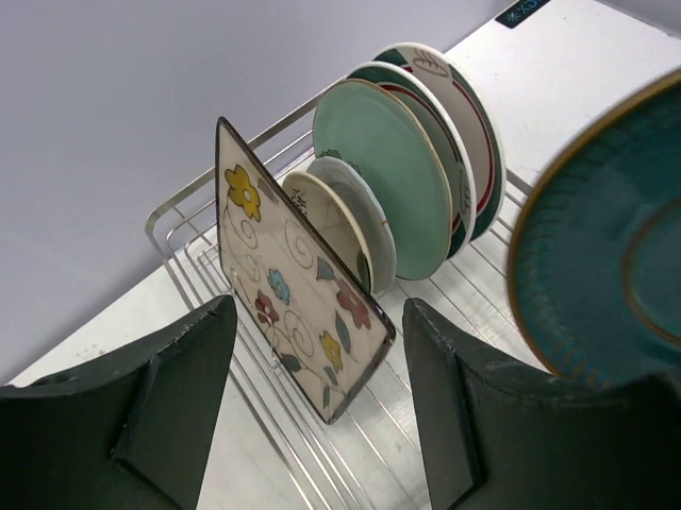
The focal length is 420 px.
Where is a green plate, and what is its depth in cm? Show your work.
Position in the image: (365, 128)
Edges: (332, 87), (446, 255)
Apparent size = sqrt((446 - 332)**2 + (255 - 87)**2) = 203 px
True size ~ 18.2 cm
Distance = focal length * true size / apparent size = 420 * 18.2 / 203 = 37.7 cm
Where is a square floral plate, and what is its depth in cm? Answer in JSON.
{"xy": [330, 334], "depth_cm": 31.9}
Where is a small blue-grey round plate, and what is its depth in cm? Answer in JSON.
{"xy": [594, 259], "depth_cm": 14.4}
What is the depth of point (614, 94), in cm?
52.0
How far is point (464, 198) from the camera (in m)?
0.327
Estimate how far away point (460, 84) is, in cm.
32.1
